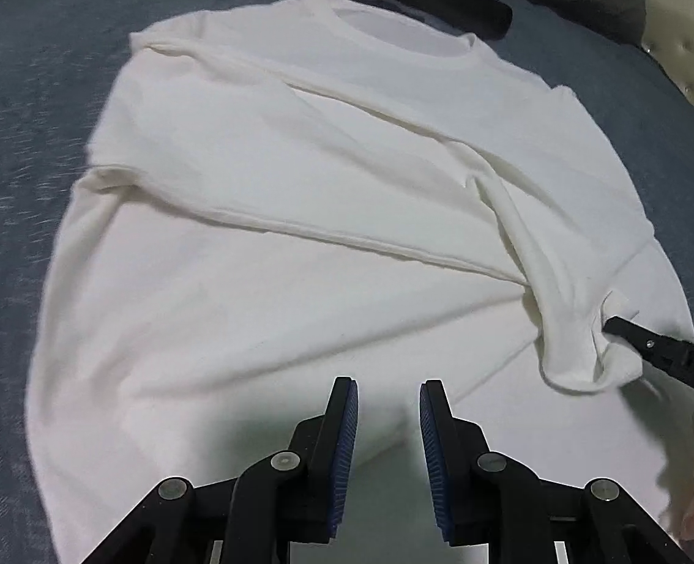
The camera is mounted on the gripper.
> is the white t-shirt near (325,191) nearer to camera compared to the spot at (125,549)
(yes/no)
no
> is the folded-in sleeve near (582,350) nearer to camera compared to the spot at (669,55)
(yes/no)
yes
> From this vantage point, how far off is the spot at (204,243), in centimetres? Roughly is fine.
Approximately 17 cm.
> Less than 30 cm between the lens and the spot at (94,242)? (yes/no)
yes
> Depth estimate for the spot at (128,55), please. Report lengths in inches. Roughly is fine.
That's 9 in.
